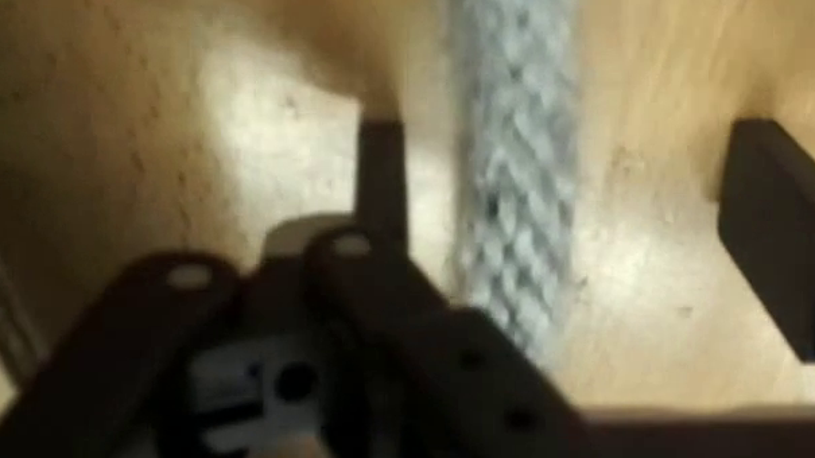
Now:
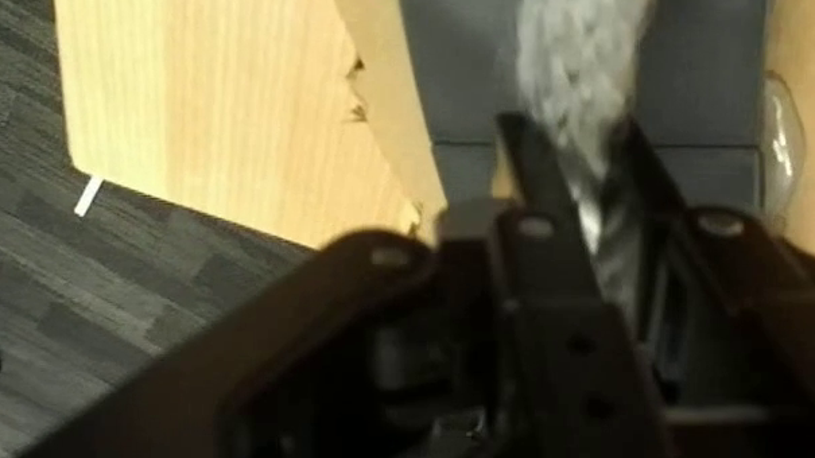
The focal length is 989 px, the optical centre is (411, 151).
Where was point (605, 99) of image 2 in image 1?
moved
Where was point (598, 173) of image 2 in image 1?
moved
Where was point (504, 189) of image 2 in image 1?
on the gripper
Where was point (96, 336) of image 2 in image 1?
out of view
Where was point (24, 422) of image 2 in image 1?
out of view
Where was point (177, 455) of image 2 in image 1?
on the gripper
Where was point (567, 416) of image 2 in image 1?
on the gripper
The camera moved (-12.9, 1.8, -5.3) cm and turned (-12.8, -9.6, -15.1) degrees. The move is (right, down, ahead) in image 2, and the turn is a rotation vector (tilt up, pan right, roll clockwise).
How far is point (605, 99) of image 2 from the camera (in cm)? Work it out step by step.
In image 1: it moved, so can't triangulate
Depth: about 15.5 cm
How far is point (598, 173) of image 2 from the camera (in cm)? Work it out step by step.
In image 1: it moved, so can't triangulate
Depth: about 16.1 cm
